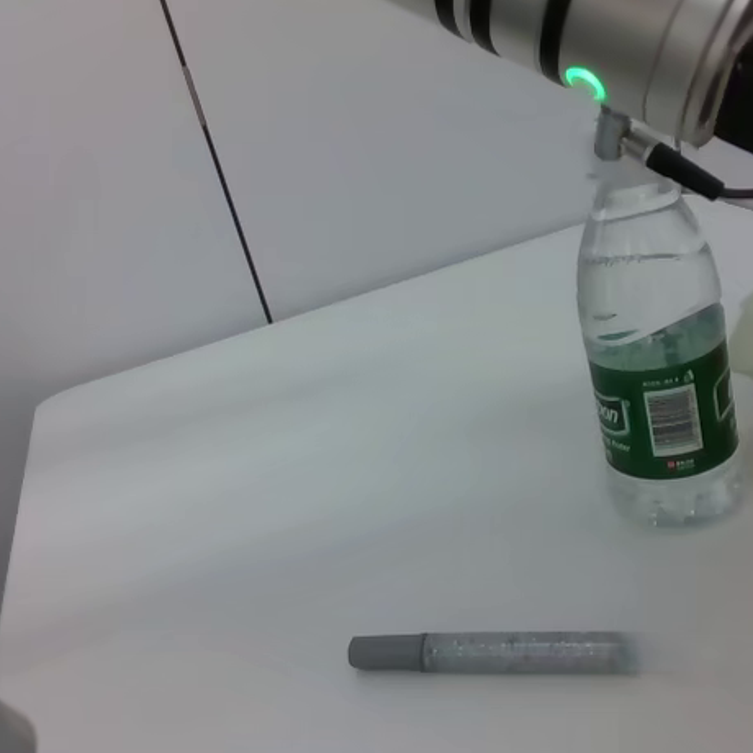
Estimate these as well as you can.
In the wrist camera image, does the grey art knife @ (x=488, y=652) need to be moved right or left to be at the bottle @ (x=660, y=383)?
Answer:
Right.
Quick one: in the image, is the bottle @ (x=660, y=383) down or up from the grey art knife @ (x=488, y=652)?
Answer:
Up.
Does the grey art knife @ (x=488, y=652) measure under 1.3 inches across? Reply YES or NO.
Answer:
YES.
